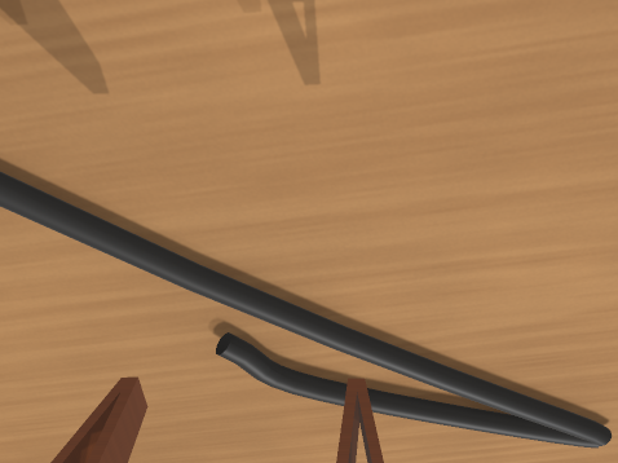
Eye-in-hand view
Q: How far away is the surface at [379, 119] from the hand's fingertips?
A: The gap between the jaw tips and the surface at [379, 119] is about 2.0 in.
